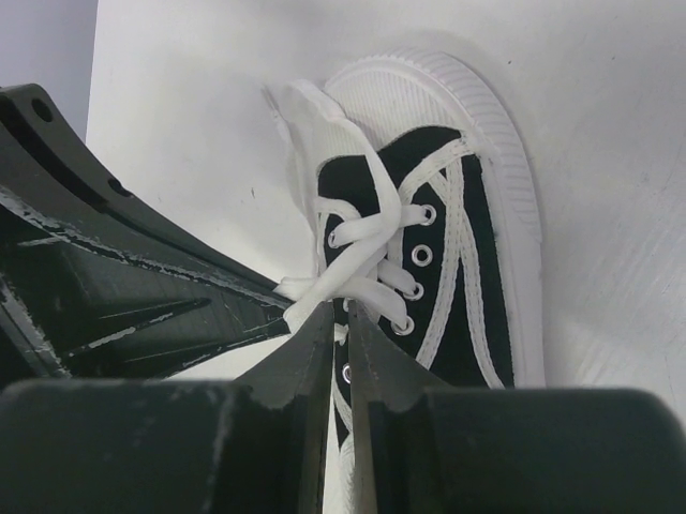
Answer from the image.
Prompt: Depth check: which is nearer the camera, pixel (57, 30) or pixel (471, 215)? Tell me briefly.
Response: The closer one is pixel (471, 215).

Prompt: Pixel (543, 67) or pixel (330, 492), farther from camera? Tell me briefly.
Response: It would be pixel (330, 492).

Prompt: Check: pixel (597, 257) nearer than 300 mm to camera? Return a boolean.
Response: True

Prompt: How far away does pixel (77, 227) sit from the point where this was shot, in millimeters? Tell me briefly.
Response: Pixel (77, 227) sits about 122 mm away.

